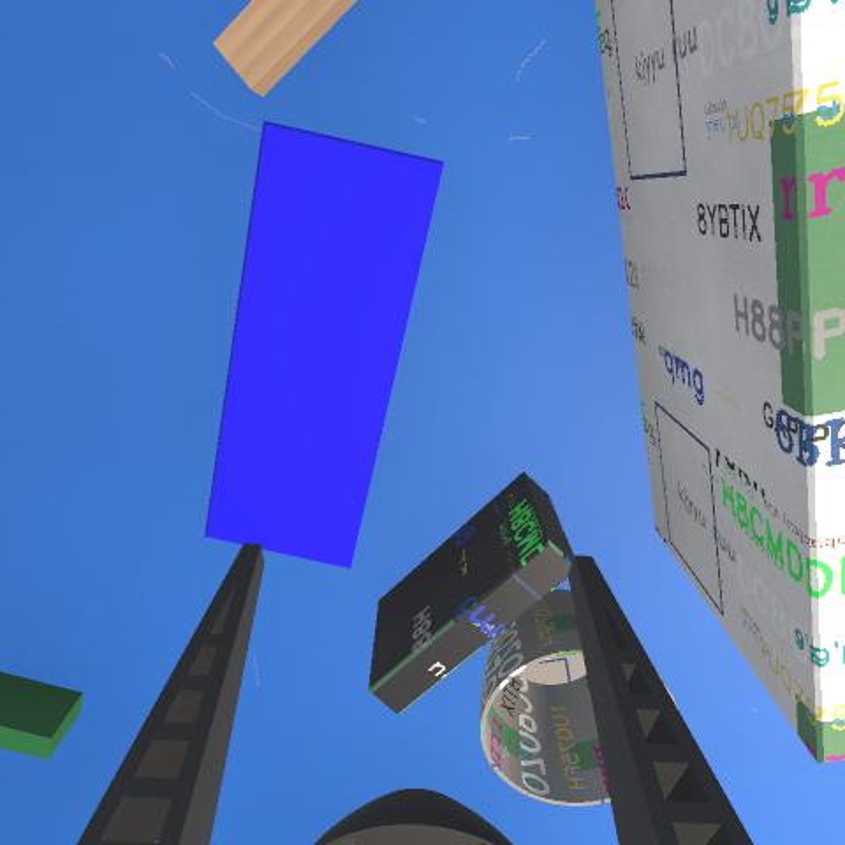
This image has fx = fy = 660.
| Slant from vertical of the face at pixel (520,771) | 5° |
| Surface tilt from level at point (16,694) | 90° |
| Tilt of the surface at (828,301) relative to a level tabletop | 0° |
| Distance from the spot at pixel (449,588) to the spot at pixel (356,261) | 9.9 centimeters |
